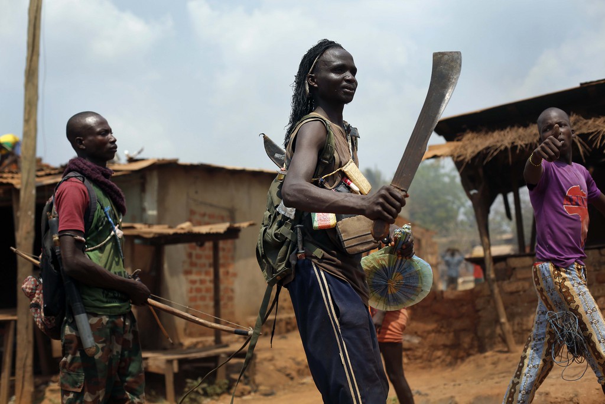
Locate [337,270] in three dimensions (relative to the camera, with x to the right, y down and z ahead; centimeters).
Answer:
(14, 28, 247)

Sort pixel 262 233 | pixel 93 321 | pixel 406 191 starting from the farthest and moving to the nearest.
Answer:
pixel 93 321, pixel 262 233, pixel 406 191

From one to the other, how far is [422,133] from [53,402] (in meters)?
7.39

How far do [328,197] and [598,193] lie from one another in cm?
255

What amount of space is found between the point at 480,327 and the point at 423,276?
22.4ft

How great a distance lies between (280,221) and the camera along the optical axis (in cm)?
259

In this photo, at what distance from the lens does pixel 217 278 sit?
385 inches

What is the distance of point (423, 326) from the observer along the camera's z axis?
9.57 m

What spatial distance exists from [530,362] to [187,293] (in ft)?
27.4

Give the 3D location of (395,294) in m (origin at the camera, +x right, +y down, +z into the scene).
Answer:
(0.47, 0.47, 3.06)

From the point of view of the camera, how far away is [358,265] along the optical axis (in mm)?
2607

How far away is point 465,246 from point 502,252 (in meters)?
15.1

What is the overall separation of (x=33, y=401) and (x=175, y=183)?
4.72 m

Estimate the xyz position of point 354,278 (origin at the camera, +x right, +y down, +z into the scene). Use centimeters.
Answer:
(22, 32, 253)

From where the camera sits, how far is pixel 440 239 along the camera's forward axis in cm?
4653

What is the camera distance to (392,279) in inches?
119

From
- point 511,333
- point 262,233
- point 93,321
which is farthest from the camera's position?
point 511,333

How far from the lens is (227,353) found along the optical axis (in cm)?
888

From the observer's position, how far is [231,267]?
12.3 metres

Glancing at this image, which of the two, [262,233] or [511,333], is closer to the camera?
[262,233]

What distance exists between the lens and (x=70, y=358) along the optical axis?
3129mm

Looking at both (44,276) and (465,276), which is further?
(465,276)
